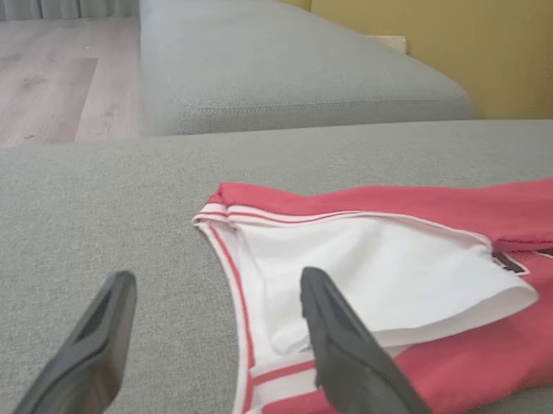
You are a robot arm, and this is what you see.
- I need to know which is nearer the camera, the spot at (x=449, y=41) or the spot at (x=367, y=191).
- The spot at (x=367, y=191) sits closer.
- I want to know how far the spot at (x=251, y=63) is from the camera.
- I'd say 762 millimetres.
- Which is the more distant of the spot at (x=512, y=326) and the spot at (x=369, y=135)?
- The spot at (x=369, y=135), by depth.
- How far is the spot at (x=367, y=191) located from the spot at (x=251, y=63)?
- Roughly 526 millimetres.
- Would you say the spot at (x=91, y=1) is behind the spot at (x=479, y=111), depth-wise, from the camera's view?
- yes
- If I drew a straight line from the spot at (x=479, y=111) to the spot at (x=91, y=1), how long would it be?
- roughly 3404 millimetres
